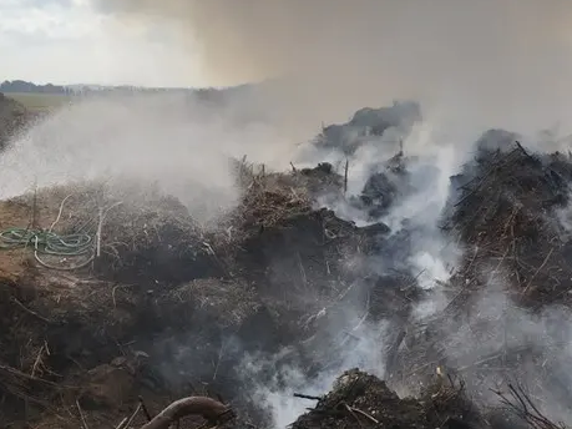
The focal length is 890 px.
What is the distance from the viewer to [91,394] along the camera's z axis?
8.58 meters

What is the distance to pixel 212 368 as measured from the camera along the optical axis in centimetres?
929

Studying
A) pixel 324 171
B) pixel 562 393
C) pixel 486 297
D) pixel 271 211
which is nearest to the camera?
pixel 562 393

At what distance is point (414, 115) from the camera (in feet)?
68.6

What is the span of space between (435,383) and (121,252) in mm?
4674

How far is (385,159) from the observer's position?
1728cm

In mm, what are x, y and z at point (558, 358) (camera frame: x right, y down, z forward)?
(2716, 1440, 8543)

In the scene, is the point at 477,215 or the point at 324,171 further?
the point at 324,171

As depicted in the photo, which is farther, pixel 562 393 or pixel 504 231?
pixel 504 231

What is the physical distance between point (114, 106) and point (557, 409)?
39.8ft

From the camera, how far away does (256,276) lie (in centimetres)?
1105

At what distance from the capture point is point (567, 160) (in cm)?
1462

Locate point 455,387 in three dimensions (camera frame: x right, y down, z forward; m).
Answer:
(1.49, 1.53, 7.73)

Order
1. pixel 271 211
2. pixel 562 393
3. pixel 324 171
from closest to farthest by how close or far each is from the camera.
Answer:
pixel 562 393
pixel 271 211
pixel 324 171

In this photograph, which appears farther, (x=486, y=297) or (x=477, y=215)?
(x=477, y=215)

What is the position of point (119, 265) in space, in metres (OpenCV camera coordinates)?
(-1.79, 0.60, 10.84)

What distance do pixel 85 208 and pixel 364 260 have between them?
11.4 feet

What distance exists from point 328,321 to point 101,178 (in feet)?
14.3

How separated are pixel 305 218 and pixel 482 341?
3567mm

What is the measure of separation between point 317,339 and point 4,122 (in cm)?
3261

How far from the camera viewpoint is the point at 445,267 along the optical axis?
1142cm

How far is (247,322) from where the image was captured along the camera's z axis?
995cm

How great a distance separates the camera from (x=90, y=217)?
11790 mm
